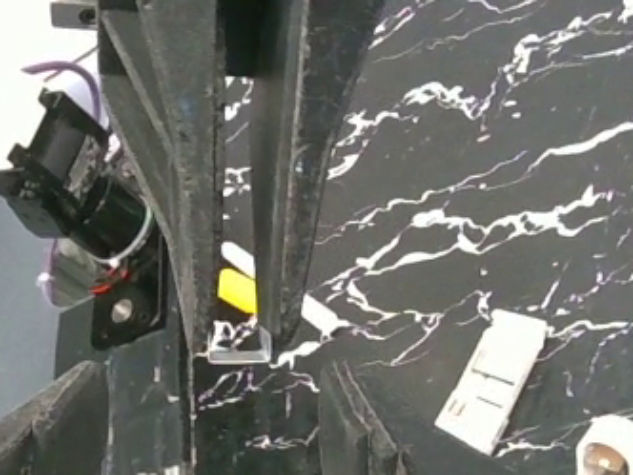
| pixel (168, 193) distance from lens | 168 mm |
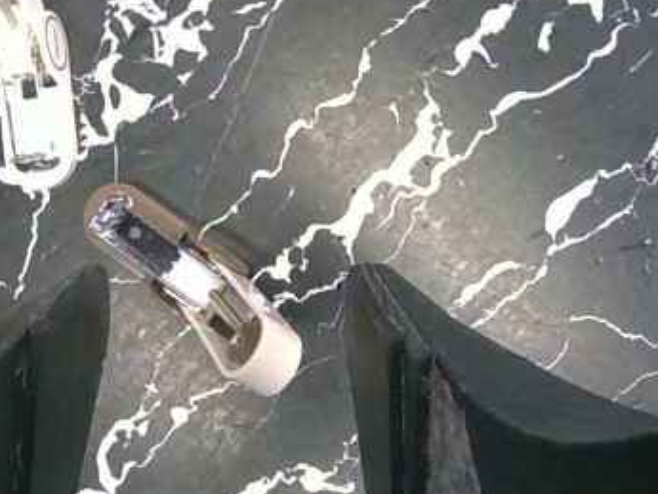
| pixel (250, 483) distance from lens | 292 mm |
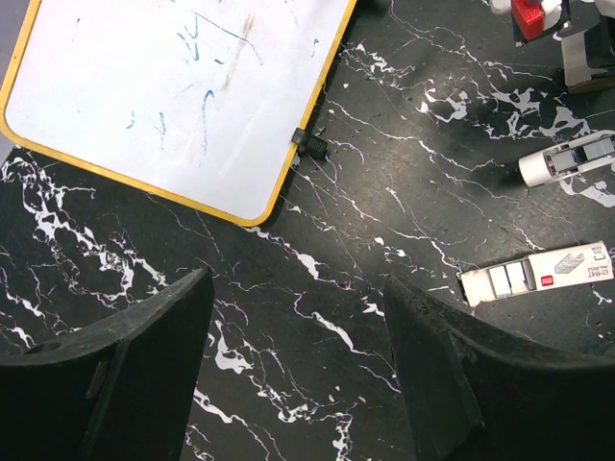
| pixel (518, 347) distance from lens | 76 mm |
